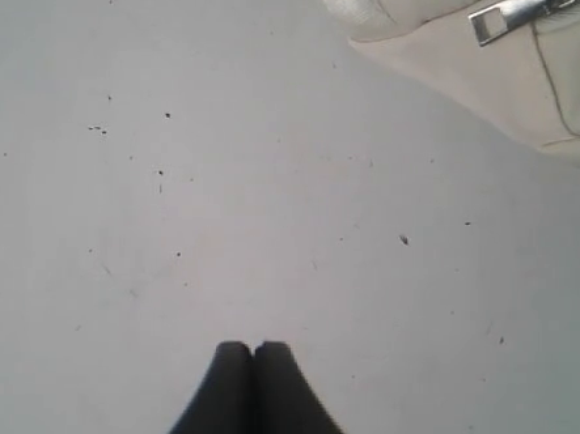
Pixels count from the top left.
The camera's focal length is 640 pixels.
Measured from the camera, the surface at x=301, y=365 is 30cm away.
Measured from the camera, the surface at x=229, y=358 is 11cm away.
Measured from the camera, the surface at x=474, y=71 is 21cm away.
Measured from the camera, the surface at x=439, y=293 is 29cm away.
Measured from the camera, the surface at x=470, y=60 is 21cm away.
Measured from the camera, the surface at x=131, y=283 is 31cm away.
The 3D distance between the surface at x=301, y=365 and the surface at x=131, y=283 comes to 9cm.
From the lens, the surface at x=437, y=25 is about 21cm away.
